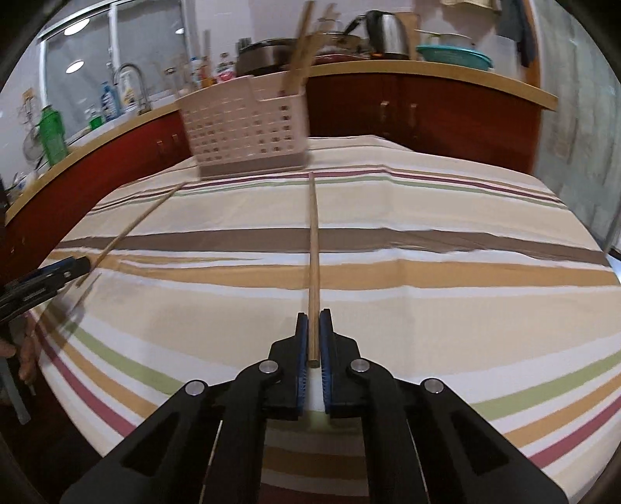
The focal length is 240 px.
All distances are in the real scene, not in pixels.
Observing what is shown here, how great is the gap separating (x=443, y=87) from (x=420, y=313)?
57.8 centimetres

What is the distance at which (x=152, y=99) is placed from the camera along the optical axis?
3.147 feet

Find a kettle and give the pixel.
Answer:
(387, 33)

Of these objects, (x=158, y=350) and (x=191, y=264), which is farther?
(x=191, y=264)

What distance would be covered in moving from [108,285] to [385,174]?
340mm

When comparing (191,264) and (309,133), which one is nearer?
(191,264)

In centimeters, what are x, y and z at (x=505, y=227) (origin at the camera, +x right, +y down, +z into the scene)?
(19.0, -3.3, 17.5)

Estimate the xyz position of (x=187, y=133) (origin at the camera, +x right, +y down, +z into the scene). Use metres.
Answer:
(-0.194, -0.198, 0.293)

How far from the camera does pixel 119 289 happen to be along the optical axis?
17.2cm

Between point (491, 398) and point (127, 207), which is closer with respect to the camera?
point (491, 398)

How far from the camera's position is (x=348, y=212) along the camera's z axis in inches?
8.39

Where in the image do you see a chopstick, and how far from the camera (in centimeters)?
(313, 248), 17.4 centimeters

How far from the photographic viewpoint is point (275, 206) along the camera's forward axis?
23.8cm

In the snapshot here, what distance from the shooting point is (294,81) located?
0.23 meters

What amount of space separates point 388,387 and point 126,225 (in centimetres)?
37.9

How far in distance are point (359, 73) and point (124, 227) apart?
0.67 m

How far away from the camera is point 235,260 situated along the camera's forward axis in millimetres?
182

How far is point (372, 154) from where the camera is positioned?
0.32 meters

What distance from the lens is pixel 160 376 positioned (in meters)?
0.11

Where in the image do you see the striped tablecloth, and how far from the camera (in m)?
(426, 279), 0.143 m
